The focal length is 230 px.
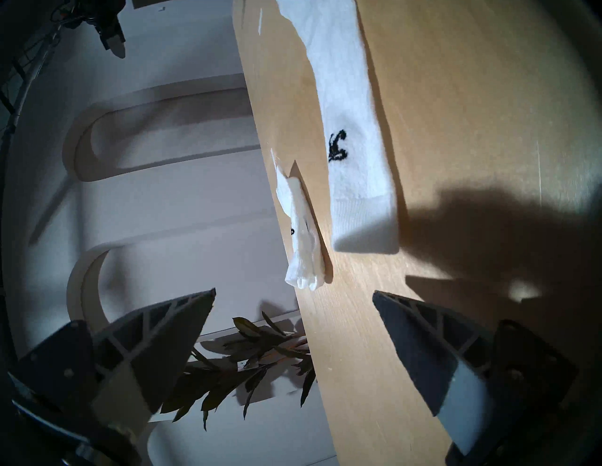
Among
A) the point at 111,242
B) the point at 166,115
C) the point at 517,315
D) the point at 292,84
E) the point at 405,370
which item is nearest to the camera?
the point at 517,315

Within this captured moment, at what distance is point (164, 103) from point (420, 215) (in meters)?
2.477

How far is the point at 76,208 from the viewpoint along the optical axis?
4.691 feet

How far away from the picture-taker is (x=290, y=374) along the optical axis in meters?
1.491

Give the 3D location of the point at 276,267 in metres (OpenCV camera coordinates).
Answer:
(-0.154, 0.283, 1.801)

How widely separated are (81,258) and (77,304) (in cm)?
36.7

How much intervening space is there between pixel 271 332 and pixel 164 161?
5.238ft

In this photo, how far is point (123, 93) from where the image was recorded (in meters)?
1.646

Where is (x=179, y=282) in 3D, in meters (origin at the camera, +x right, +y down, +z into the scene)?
(-0.878, 0.380, 1.650)

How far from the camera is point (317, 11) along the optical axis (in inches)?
5.54

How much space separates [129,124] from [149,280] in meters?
1.388

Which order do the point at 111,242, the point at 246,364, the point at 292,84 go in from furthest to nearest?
the point at 111,242 > the point at 246,364 > the point at 292,84

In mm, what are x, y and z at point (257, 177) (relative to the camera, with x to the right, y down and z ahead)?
(-295, -407, 1715)

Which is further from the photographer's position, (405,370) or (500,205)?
(405,370)

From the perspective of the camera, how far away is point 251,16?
0.342 metres

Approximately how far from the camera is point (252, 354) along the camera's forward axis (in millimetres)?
1363

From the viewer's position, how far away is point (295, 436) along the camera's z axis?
5.059ft

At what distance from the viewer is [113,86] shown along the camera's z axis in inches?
64.45

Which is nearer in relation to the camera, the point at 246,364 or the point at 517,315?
the point at 517,315

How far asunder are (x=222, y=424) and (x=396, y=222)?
2.062 meters

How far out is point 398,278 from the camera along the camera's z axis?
0.439 ft

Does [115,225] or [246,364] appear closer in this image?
[246,364]

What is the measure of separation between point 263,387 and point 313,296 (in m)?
1.485
